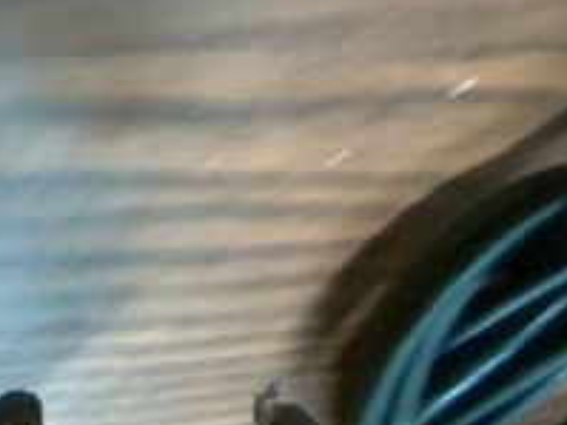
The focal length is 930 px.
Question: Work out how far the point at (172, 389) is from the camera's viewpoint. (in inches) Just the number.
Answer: 5.4

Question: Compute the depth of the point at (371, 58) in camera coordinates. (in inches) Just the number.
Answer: 4.6

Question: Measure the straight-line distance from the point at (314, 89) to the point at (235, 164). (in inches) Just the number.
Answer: 0.5

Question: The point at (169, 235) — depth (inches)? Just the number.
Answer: 4.7

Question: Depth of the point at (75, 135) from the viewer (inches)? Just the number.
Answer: 4.1

